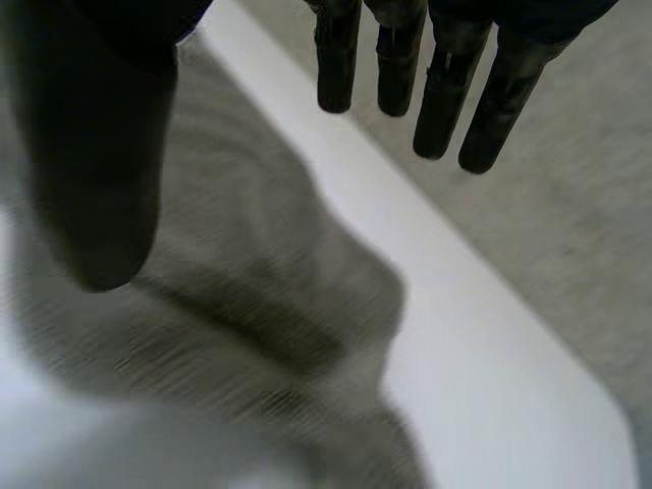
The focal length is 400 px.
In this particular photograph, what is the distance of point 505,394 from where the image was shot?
438mm

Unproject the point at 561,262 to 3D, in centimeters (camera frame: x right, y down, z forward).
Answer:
(37.5, 3.3, 62.4)

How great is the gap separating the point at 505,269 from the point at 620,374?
0.23m

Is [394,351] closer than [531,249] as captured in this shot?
Yes

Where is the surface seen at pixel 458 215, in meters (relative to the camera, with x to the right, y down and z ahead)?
(0.237, -0.045, 0.695)

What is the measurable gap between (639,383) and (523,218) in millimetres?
299

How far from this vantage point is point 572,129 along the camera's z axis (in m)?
0.58

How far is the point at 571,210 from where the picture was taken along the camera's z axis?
0.60 metres

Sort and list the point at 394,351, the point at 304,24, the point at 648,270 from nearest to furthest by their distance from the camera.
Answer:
the point at 394,351 < the point at 648,270 < the point at 304,24

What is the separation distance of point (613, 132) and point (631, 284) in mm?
222

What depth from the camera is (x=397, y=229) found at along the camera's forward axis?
563 mm

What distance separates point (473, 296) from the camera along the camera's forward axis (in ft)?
1.84

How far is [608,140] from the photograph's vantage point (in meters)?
0.56

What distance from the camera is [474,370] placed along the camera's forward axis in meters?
0.43

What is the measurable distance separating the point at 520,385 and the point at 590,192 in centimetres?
31.3

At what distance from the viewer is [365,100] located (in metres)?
0.74

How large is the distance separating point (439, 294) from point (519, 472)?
0.663 ft

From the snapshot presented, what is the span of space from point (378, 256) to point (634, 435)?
1.627 ft

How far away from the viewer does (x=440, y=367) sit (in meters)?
0.40

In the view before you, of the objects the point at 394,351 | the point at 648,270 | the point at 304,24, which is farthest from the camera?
the point at 304,24

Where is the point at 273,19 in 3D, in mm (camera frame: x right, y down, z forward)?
(-100, -453, 815)

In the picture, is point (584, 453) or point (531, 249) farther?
point (531, 249)

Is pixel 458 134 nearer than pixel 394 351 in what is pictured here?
No
